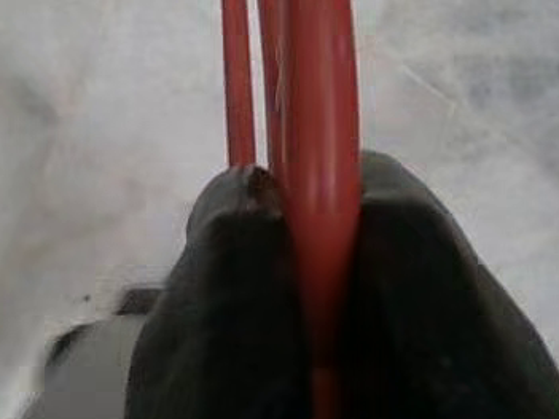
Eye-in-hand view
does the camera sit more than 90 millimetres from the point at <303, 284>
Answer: no
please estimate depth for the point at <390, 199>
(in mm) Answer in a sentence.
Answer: From the lens, the point at <390, 199> is about 78 millimetres away.
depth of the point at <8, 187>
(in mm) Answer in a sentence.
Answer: From the lens, the point at <8, 187> is about 601 millimetres away.
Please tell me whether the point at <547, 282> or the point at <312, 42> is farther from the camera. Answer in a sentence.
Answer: Of the two, the point at <547, 282> and the point at <312, 42>, the farther is the point at <547, 282>.
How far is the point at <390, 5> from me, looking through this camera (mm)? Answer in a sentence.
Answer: From the look of it, the point at <390, 5> is 667 millimetres from the camera.
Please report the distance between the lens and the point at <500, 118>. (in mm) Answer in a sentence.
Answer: The estimated depth of the point at <500, 118> from the camera is 682 millimetres.
